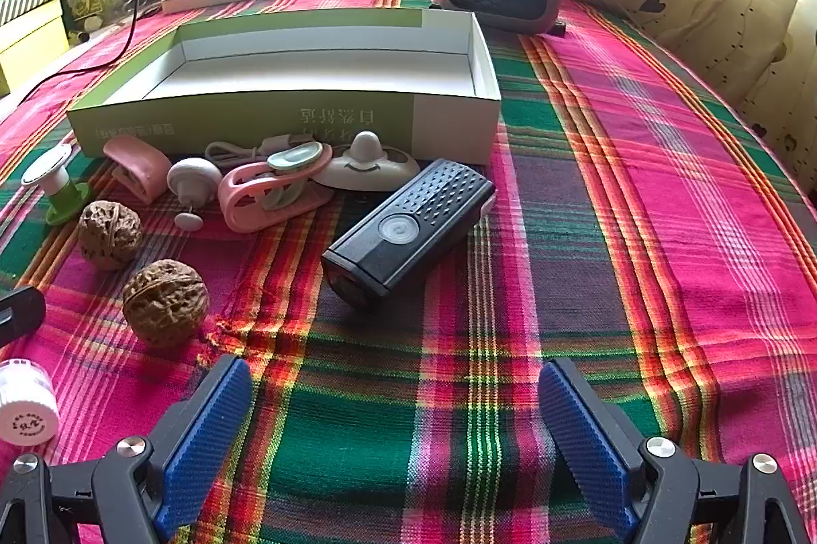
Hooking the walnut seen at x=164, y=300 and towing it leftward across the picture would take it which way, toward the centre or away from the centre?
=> away from the centre
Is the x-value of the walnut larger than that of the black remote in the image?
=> no
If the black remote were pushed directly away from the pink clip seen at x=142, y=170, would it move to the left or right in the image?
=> right
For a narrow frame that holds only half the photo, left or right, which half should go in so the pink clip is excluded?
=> right
